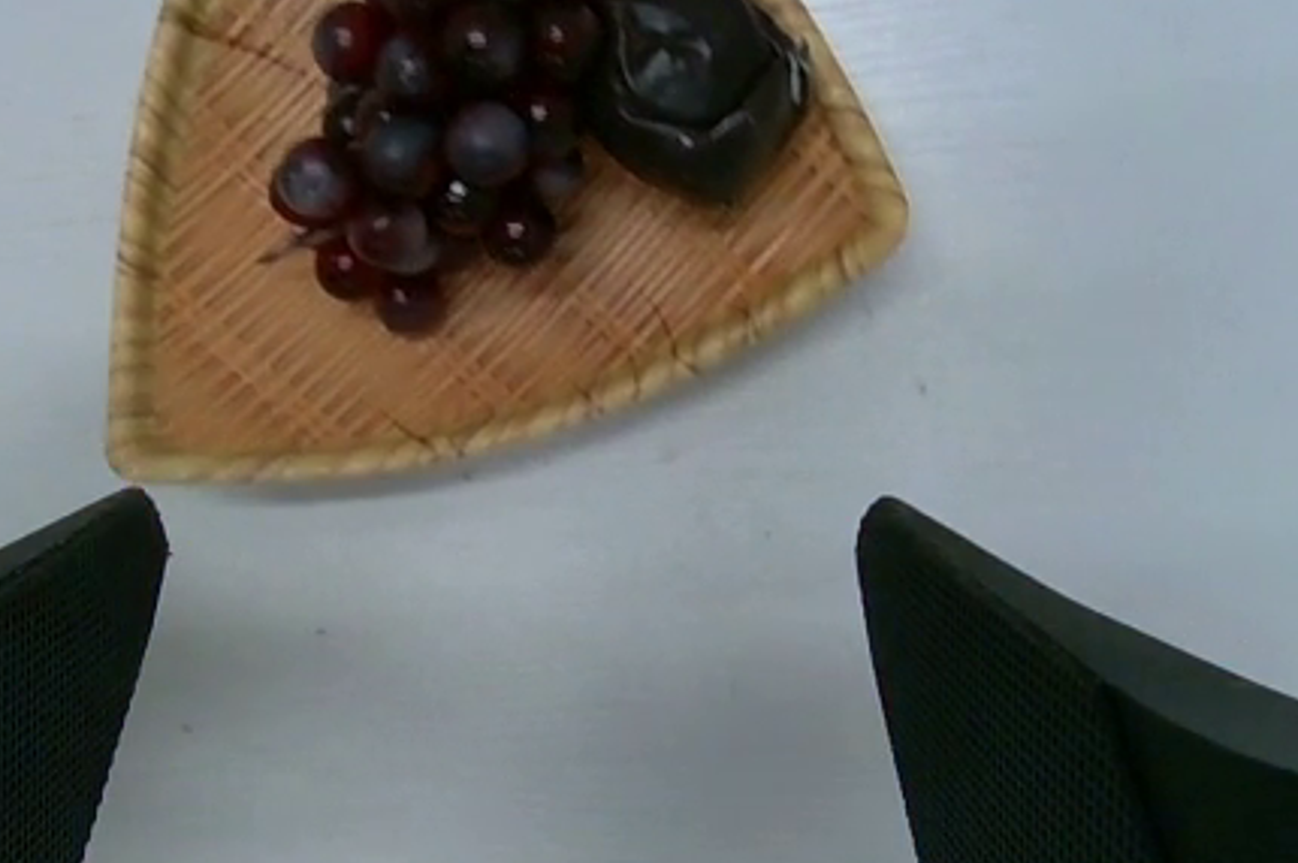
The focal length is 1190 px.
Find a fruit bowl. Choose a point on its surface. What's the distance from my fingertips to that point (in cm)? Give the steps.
Where the fingertips would meet: pixel (506, 521), depth ≈ 14.9 cm
Fruit bowl: pixel (249, 378), depth ≈ 34.7 cm
Ahead = object depth − fingertip depth = 34.7 − 14.9 = 19.8 cm
Right of the fingertips ≈ -8.4 cm
Down from the fingertips ≈ -2.0 cm
Distance = √(ahead² + right² + down²) = √(19.8² + (-8.4)² + (-2.0)²) = 21.6 cm
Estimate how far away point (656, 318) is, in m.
0.340
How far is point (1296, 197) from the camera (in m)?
0.333
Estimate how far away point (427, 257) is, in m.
0.312
